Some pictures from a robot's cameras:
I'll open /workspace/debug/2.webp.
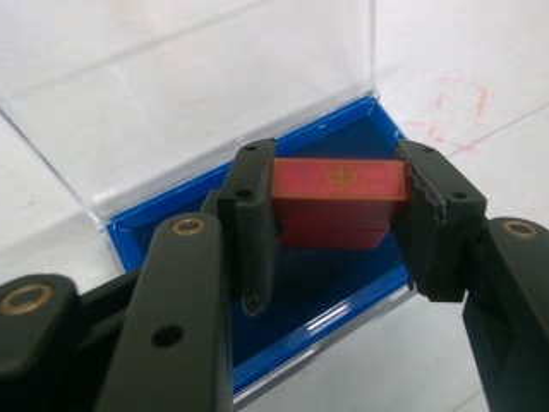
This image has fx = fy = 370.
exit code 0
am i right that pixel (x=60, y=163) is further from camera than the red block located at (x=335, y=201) Yes.
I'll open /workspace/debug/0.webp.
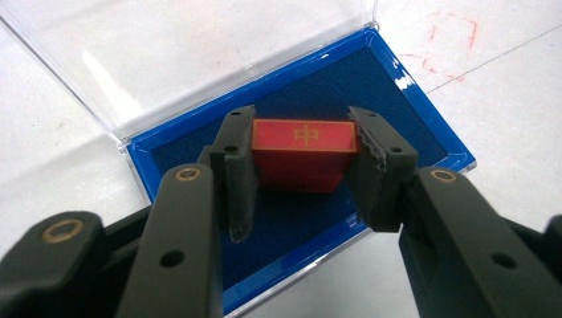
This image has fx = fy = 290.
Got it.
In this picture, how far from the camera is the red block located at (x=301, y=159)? 9.9 cm.
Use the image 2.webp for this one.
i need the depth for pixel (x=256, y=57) 20.8 cm.
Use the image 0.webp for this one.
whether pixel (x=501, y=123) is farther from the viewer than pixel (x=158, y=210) Yes.
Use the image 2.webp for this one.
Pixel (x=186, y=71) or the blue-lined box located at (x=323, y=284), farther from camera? Pixel (x=186, y=71).
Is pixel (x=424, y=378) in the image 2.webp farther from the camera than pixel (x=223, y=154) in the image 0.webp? Yes.
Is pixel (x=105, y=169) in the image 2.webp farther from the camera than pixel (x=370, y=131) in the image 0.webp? Yes.
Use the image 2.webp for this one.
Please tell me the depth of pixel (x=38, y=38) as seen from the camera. 21.5 cm.
